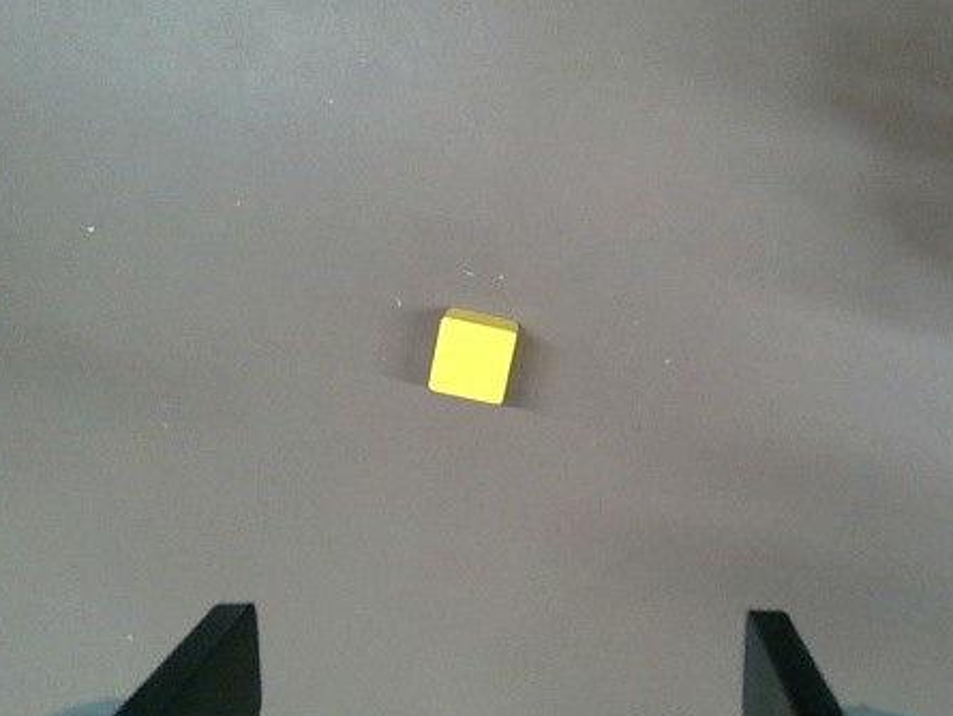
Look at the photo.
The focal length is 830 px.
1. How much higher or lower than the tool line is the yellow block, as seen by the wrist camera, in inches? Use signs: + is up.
0.2
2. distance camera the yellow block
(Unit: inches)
21.3
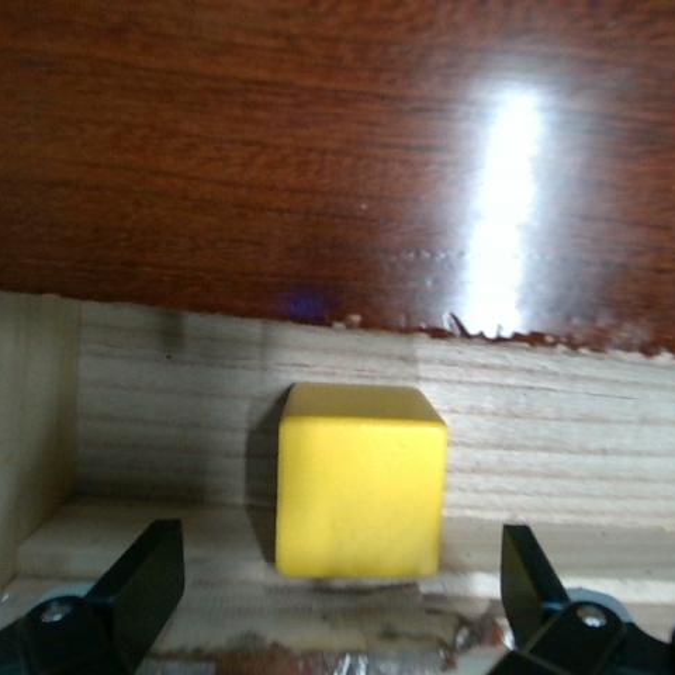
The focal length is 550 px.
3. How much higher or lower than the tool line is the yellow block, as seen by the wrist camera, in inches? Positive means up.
1.1
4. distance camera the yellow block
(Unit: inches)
6.4
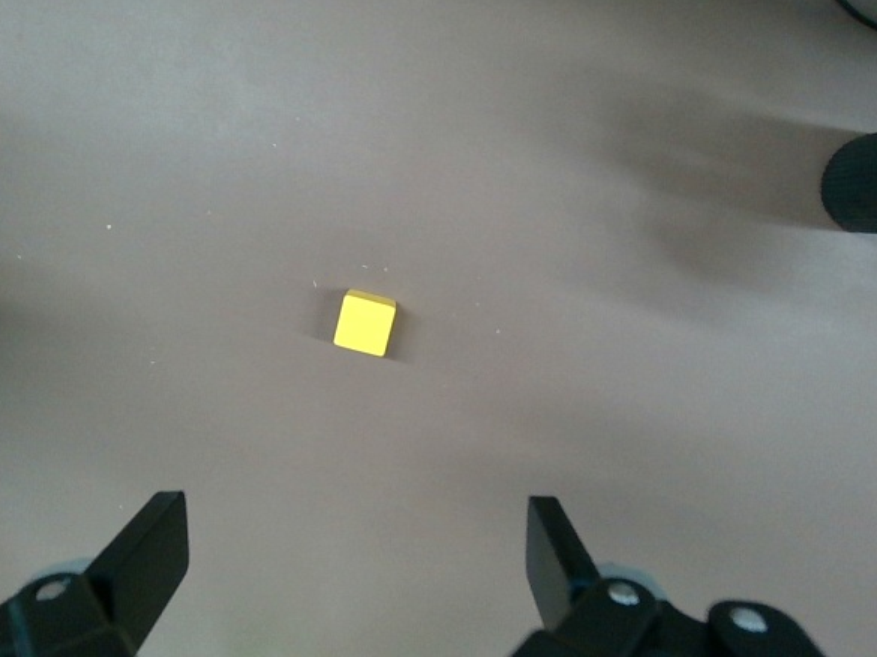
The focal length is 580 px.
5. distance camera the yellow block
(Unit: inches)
21.8
